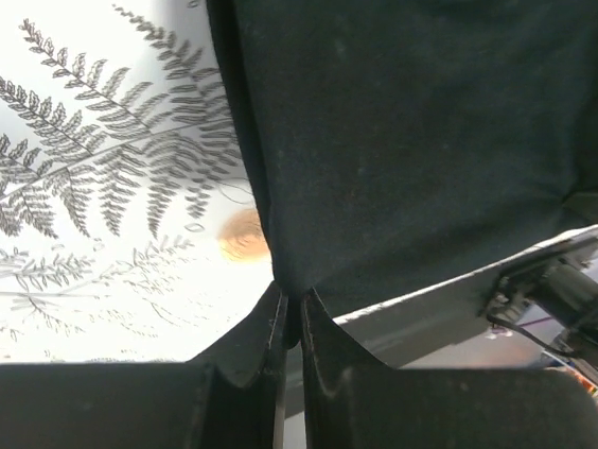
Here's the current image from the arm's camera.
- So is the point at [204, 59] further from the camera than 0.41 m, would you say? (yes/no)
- No.
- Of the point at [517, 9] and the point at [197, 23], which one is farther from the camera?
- The point at [517, 9].
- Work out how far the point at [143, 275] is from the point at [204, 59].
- Around 0.112 m.
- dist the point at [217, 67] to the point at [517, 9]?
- Around 0.143 m.
